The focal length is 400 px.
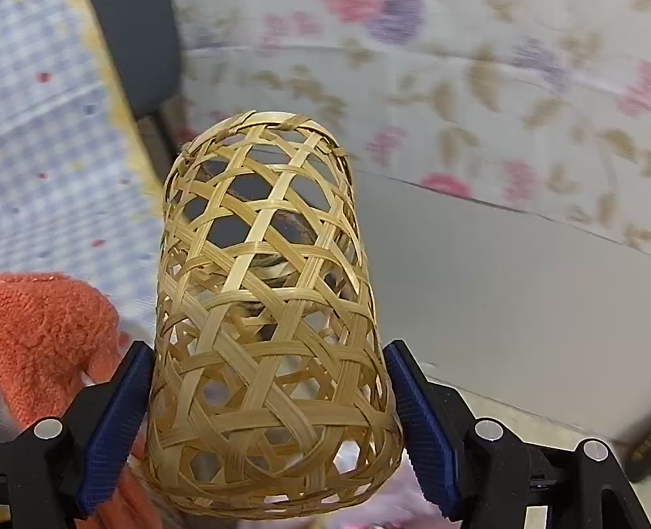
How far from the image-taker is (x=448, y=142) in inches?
19.27

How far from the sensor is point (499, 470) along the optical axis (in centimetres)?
6.8

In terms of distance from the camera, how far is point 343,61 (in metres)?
0.491

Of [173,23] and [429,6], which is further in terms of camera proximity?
[173,23]

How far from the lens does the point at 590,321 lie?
1.682 ft

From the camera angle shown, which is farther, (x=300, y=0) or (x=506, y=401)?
(x=506, y=401)

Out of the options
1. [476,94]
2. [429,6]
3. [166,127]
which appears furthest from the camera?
[166,127]

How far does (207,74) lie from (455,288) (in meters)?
0.547

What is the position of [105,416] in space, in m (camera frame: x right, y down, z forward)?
(-0.048, 0.035, 0.076)

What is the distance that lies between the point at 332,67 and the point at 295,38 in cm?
7.2

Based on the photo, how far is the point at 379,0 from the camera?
414 millimetres

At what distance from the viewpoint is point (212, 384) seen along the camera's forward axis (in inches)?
3.59

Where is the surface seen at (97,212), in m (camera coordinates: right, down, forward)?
(-0.289, -0.065, 0.450)

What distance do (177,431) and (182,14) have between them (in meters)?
0.693

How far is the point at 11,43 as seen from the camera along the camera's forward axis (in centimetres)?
35.5

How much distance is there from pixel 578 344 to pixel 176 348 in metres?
0.642

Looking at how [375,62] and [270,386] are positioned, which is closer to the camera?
[270,386]

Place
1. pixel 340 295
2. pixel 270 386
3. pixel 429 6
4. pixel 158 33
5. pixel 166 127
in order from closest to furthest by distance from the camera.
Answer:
pixel 270 386, pixel 340 295, pixel 429 6, pixel 158 33, pixel 166 127

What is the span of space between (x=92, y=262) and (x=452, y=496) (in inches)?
15.49

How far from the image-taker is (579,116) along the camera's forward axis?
37.7cm

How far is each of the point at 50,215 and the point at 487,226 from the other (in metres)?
0.609

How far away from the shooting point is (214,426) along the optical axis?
0.275ft

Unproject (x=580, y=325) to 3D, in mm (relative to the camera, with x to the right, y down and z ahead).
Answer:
(397, 95, 526)
